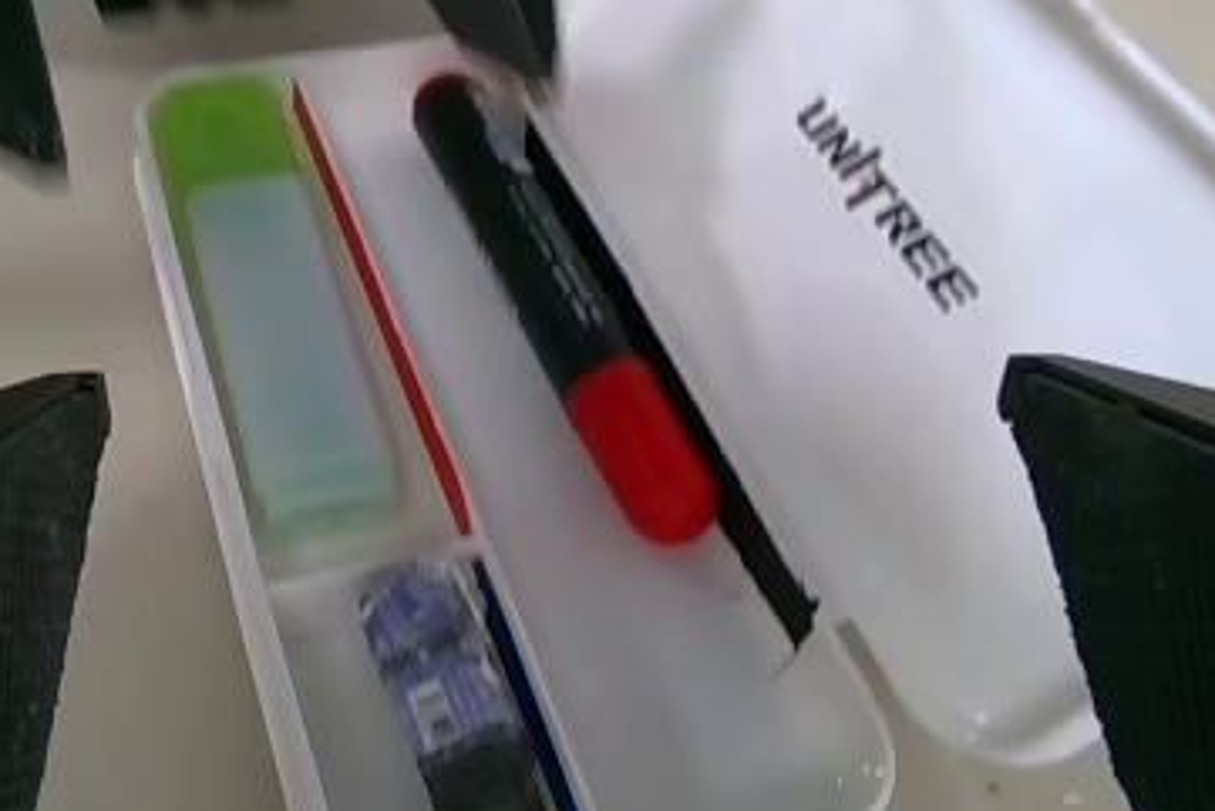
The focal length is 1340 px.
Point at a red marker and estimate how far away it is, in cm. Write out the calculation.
Location: (624, 418)
Endpoints: (525, 330), (599, 290)
Span in pixels = √((599 - 525)² + (330 - 290)²) = 84 px
Physical span ≈ 1.5 cm
Depth = focal length × physical span / span in pixels = 1340 × 1.5 / 84 = 23.9 cm
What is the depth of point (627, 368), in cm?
23.0
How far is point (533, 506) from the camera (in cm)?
23.6
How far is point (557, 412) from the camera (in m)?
0.25
